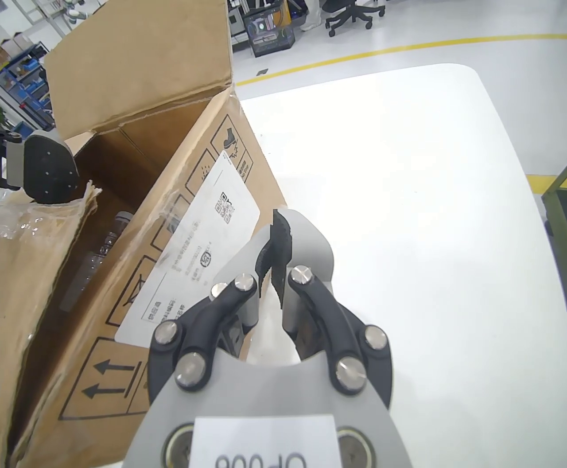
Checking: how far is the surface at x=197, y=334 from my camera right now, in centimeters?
The camera is 6.4 centimeters from the surface at x=197, y=334.
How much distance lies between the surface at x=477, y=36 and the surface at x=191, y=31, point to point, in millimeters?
Close to 2408 millimeters.
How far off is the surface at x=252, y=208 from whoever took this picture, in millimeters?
It's roughly 192 millimeters from the lens.
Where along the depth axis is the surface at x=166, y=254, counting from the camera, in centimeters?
That's 12.1 centimeters.
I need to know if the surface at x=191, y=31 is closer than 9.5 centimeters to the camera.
no
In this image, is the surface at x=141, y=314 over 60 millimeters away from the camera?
yes
